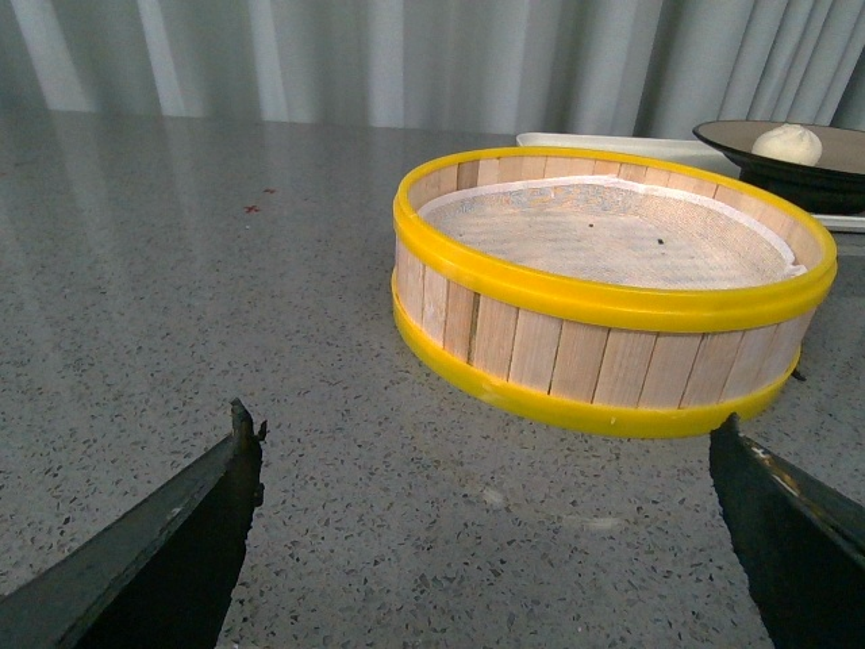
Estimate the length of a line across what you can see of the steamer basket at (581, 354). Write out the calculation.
Real size: about 18.1 cm
Edges: (396, 258), (807, 326)
Size in the image = sqrt((807 - 396)^2 + (326 - 258)^2) = 417 px
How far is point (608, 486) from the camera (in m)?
0.20
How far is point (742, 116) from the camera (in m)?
0.71
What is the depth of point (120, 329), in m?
0.28
